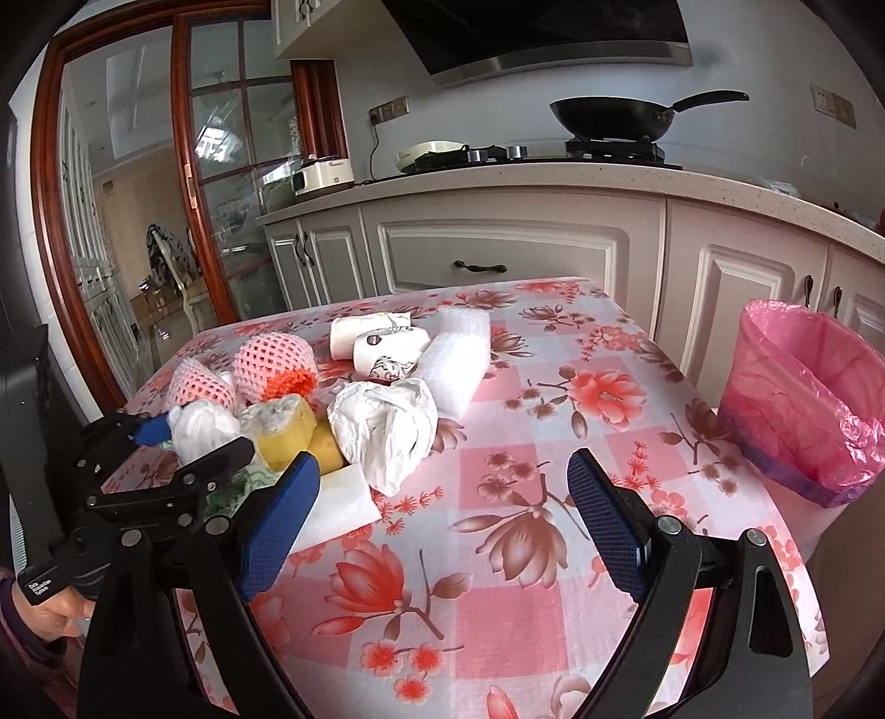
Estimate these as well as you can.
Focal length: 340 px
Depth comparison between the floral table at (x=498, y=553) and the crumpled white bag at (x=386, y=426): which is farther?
the crumpled white bag
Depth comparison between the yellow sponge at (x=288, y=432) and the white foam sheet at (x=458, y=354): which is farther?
the white foam sheet
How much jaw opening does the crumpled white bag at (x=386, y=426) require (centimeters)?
7.4 cm
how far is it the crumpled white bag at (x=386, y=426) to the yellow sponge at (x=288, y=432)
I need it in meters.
0.068 m
